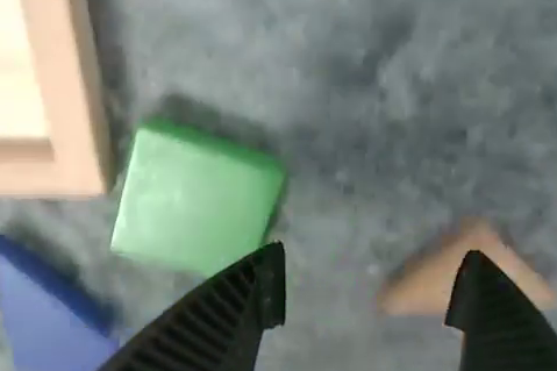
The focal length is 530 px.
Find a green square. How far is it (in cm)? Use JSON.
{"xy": [201, 193], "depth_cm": 12.5}
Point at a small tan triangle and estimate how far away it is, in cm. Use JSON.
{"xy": [421, 290], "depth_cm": 14.0}
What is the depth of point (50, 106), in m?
0.116
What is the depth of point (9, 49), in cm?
11.9
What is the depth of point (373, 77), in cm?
12.0
